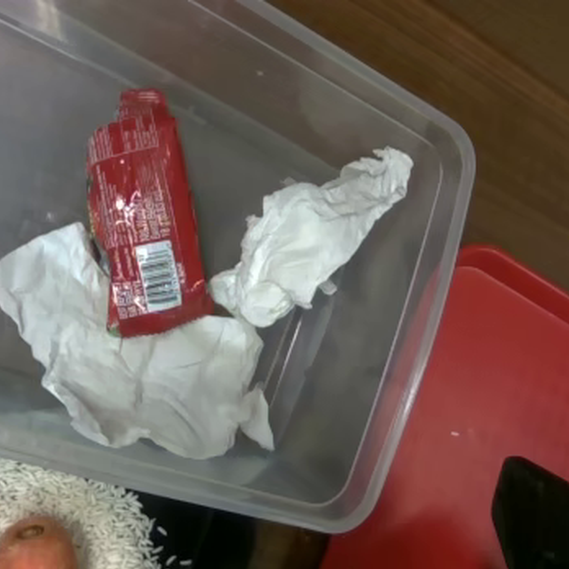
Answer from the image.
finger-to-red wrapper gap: 17.6 centimeters
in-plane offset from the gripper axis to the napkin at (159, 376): left: 4.0 centimeters / down: 8.0 centimeters
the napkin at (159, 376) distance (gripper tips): 17.3 centimeters
